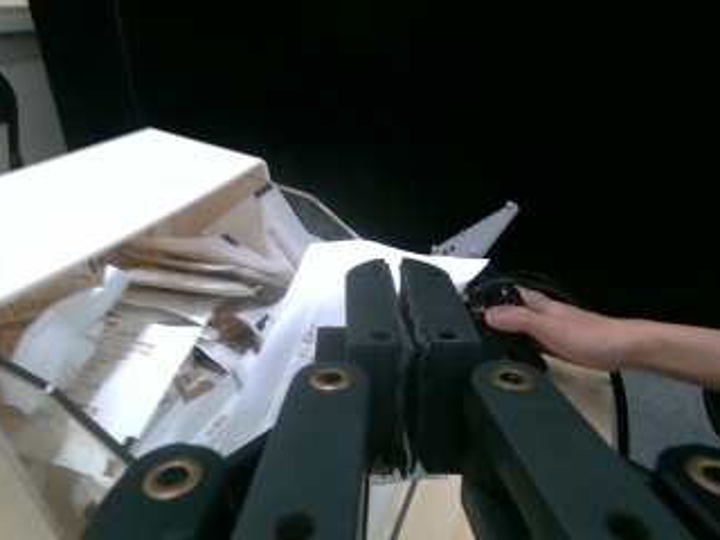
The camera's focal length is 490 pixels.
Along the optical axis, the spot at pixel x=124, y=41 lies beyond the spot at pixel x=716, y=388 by 38.4in.
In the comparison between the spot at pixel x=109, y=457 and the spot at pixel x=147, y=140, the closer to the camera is the spot at pixel x=109, y=457.
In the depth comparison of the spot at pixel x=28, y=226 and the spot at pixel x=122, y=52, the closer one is the spot at pixel x=28, y=226.
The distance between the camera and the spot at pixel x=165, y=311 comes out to 6.9in.
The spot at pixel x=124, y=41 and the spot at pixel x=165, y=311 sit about 59.7in from each other.
